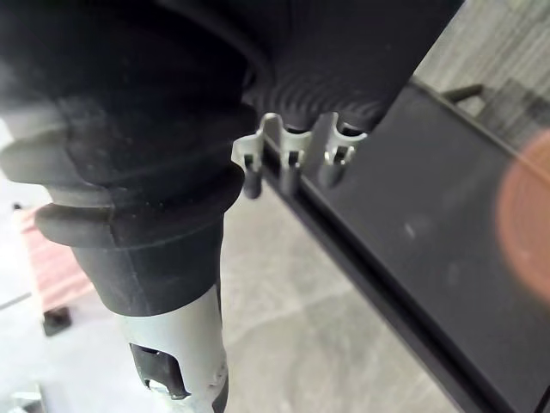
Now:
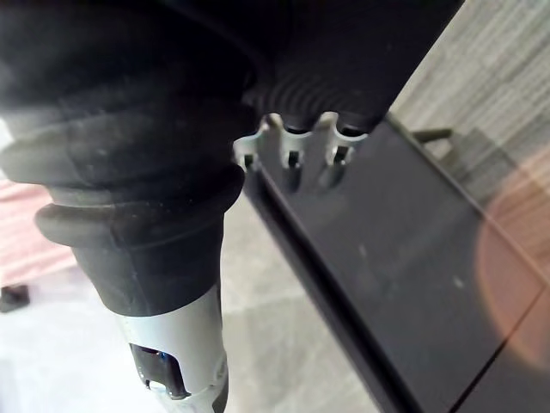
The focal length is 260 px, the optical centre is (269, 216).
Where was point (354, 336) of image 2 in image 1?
[417, 330]
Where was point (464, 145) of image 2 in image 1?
[499, 99]
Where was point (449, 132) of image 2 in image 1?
[480, 87]
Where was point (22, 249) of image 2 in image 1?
[57, 273]
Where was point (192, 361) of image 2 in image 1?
on the gripper
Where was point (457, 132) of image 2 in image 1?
[489, 86]
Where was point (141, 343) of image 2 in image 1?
on the gripper
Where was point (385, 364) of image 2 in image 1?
[458, 357]
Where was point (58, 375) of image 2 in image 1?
[108, 392]
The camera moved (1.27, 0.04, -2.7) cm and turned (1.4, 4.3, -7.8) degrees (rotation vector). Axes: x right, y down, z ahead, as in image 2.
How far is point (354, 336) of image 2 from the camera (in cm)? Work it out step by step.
Same point in image 1: (417, 330)
Lens distortion: small
Without the rotation = (417, 330) rotated by (-1.4, -4.3, 7.8) degrees = (377, 351)
Parallax in x = 377 − 354 = 23 px
Pixels from centre = 377 − 269 = 108 px
Depth = (focal length × move right − pixels from centre × move ahead) / parallax = (260 × 1.27 − 108 × (-2.7)) / 23 = (330.2 − (-291.6)) / 23 = 621.8 / 23 = 27.0 cm
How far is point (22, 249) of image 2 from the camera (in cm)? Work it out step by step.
Same point in image 1: (57, 273)
Lens distortion: small
Without the rotation = (57, 273) rotated by (-1.4, -4.3, 7.8) degrees = (14, 251)
Parallax in x = 14 − 22 = -8 px, too small to triangulate
Depth ≈ 59.2 cm
